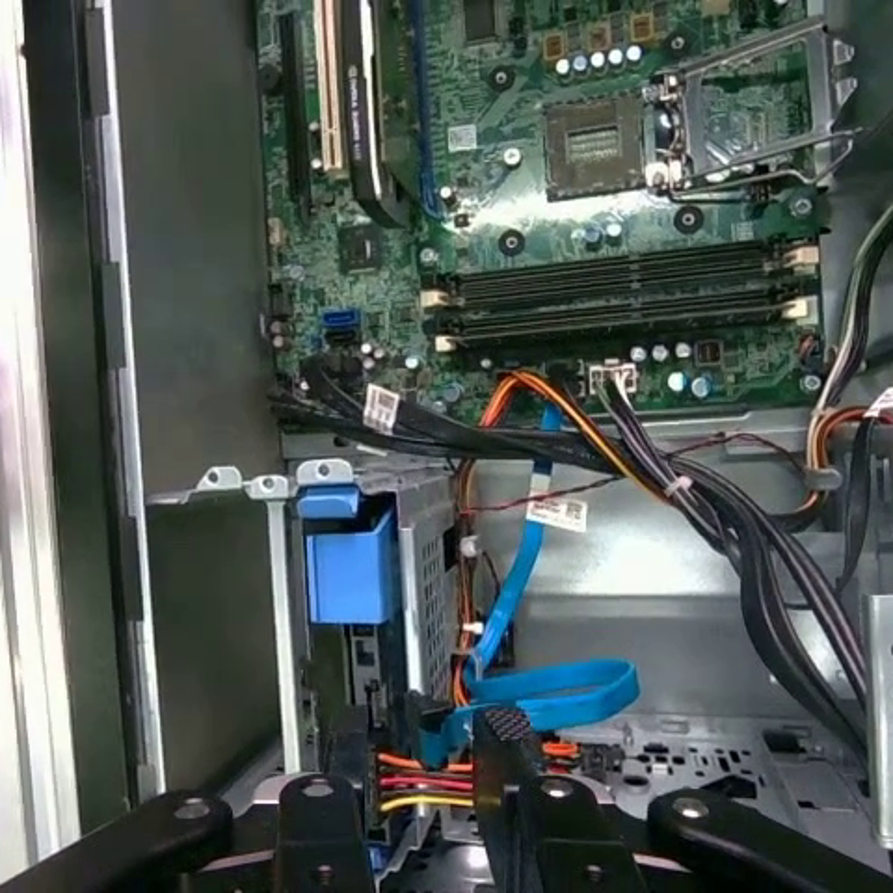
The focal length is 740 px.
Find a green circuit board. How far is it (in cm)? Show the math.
Position in the image: (506, 121)
Edges: (268, 210), (826, 210)
Size in pixels = 826 - 268 = 558 px
Real size ~ 25.2 cm
Distance = focal length * real size / size in pixels = 740 * 25.2 / 558 = 33.4 cm
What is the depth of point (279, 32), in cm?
36.3
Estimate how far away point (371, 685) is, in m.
0.219
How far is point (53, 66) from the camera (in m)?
0.218
